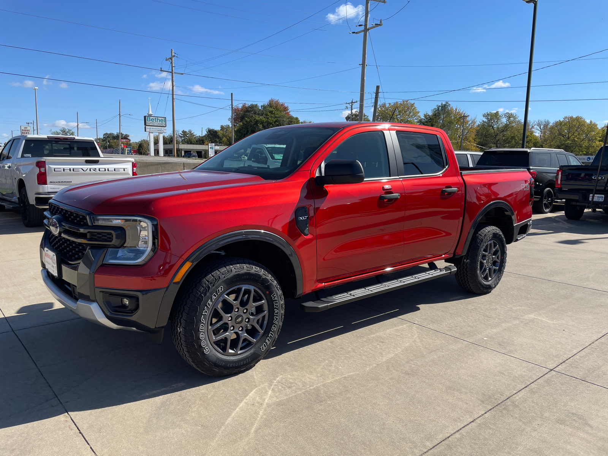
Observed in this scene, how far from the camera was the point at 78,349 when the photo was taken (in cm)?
362

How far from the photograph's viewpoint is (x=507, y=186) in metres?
5.35

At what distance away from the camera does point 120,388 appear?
306 centimetres

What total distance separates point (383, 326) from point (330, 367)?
1053mm

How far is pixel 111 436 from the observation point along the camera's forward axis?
2.53 m

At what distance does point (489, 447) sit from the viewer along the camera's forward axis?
2475 millimetres

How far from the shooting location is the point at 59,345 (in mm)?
3686

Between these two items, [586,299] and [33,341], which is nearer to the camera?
[33,341]

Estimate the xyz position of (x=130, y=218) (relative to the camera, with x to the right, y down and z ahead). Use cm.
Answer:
(-109, -6, 277)

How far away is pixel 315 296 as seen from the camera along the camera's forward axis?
3.76 m

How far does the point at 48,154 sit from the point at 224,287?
9.05 meters

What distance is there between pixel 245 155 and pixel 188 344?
1.96 meters

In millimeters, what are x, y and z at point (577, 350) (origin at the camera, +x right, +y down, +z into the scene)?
(2344, 1055, 3775)

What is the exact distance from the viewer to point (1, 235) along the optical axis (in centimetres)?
833

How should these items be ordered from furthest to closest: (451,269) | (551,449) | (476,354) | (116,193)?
(451,269)
(476,354)
(116,193)
(551,449)

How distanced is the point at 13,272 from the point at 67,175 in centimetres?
331

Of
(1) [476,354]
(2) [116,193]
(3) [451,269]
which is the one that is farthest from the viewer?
(3) [451,269]

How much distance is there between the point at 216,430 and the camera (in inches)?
102

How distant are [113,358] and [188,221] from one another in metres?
1.46

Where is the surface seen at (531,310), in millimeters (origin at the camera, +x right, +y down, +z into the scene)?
(2485, 902, 4797)

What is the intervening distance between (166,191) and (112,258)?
570 mm

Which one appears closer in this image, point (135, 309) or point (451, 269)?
point (135, 309)

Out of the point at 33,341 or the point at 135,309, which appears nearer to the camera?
the point at 135,309
